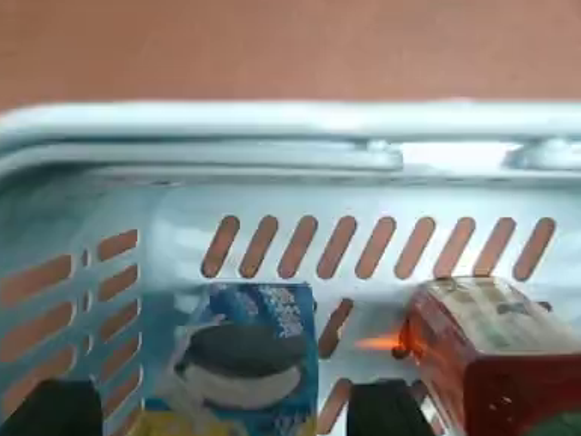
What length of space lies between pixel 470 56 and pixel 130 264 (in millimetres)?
212

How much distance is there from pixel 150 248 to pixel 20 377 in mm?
128

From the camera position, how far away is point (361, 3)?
1.035 feet

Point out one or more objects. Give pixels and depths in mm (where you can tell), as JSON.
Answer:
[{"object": "light-blue basket", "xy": [230, 121], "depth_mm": 147}, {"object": "blue Oreo pack", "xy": [239, 370]}, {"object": "tea bottle", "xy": [522, 396], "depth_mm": 198}]

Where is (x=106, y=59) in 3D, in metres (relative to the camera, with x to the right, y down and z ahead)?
(-0.103, -0.089, 0.321)

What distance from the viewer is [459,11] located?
0.315 meters

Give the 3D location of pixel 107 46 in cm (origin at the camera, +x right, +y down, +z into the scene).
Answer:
(-10.2, -9.6, 32.0)

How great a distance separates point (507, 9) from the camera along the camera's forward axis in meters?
0.315

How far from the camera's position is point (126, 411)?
0.297m

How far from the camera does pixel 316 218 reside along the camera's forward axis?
32.7cm

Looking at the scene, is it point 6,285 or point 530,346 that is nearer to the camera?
point 6,285

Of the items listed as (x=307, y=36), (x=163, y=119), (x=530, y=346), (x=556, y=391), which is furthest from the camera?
(x=307, y=36)

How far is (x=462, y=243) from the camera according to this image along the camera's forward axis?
32.8 cm

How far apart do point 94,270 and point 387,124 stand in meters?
0.160

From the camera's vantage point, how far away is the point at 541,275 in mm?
330

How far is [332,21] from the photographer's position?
0.317 metres

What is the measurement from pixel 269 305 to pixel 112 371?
8.3 centimetres

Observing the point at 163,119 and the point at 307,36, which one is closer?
the point at 163,119
